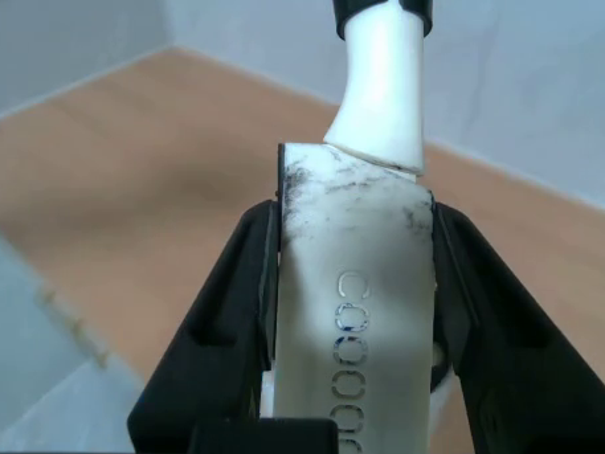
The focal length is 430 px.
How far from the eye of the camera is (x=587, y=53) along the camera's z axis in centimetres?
56.0

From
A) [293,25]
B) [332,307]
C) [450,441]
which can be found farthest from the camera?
[293,25]

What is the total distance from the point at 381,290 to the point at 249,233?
0.040 metres

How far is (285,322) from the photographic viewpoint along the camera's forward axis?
0.396 feet

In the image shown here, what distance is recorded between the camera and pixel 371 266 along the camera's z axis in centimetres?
12.1

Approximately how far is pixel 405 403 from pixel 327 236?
50 millimetres

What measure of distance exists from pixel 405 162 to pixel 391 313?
43 millimetres

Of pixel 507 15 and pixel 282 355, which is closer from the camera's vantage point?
pixel 282 355

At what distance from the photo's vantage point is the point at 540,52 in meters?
0.597

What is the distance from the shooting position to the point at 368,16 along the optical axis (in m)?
0.130

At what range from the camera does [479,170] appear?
76.4 centimetres

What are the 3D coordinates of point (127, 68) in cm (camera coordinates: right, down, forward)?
(-41.7, -38.0, 105.7)

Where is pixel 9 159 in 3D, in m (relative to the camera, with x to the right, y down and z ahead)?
(-0.550, -0.127, 0.840)

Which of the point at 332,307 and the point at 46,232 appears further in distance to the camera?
the point at 46,232

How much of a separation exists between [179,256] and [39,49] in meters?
0.605

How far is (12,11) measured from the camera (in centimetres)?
84.5

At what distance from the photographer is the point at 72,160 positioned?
82.6 cm

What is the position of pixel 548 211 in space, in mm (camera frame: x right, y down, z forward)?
(397, -26, 682)

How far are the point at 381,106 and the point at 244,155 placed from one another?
28.09 inches

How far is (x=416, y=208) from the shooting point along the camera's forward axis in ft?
0.407

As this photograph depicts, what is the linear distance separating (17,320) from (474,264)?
1290mm

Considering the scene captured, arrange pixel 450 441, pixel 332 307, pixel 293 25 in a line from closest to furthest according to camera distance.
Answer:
pixel 332 307
pixel 450 441
pixel 293 25

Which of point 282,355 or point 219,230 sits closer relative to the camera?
point 282,355
